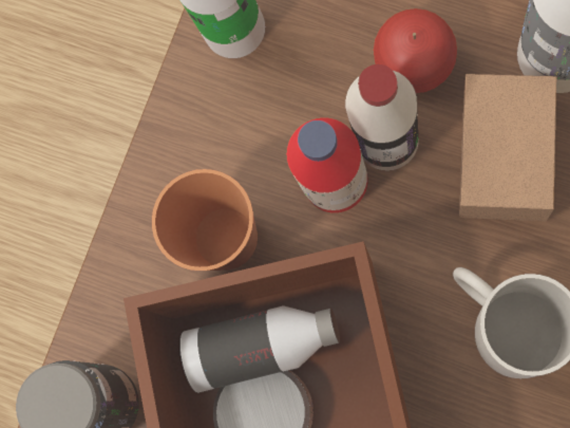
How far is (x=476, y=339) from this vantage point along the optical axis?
899 mm

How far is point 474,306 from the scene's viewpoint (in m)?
0.93

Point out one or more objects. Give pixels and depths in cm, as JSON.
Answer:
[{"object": "jar", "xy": [76, 405], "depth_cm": 83.7}]

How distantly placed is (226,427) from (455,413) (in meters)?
0.20

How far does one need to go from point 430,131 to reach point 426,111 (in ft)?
0.06

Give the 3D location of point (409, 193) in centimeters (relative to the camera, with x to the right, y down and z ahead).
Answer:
(11.4, -1.8, 95.2)

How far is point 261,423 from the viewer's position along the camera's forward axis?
89.6 cm

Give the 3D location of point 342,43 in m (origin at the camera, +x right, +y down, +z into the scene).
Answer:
(0.055, -0.162, 0.986)

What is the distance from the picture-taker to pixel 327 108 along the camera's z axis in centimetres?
97.7

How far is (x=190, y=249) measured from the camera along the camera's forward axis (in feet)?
3.09

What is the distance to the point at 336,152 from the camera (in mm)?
826

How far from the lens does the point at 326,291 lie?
943 mm

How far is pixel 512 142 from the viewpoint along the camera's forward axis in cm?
88.5
